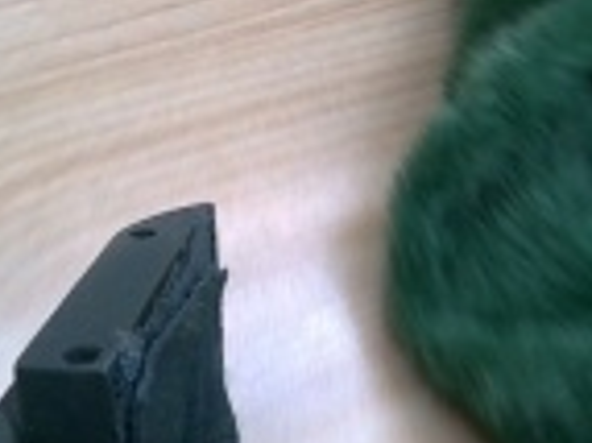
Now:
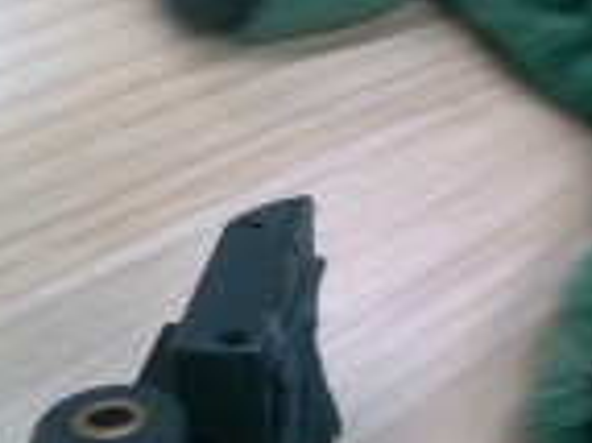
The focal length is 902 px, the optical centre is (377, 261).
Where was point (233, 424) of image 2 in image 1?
on the gripper
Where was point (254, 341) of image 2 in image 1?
on the gripper
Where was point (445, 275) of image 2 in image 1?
out of view
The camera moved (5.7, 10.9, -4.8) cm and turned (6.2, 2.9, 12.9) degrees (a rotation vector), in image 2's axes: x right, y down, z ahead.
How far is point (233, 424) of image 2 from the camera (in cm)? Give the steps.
Match in image 1: it moves with the camera, so can't triangulate
Estimated depth ≈ 7.5 cm
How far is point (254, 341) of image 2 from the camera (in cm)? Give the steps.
Match in image 1: it moves with the camera, so can't triangulate
Estimated depth ≈ 7.4 cm
